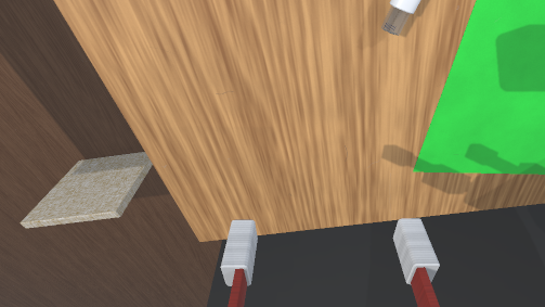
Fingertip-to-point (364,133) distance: 137mm.
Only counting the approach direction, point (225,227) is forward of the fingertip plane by 121mm.
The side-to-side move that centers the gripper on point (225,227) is 97mm left.
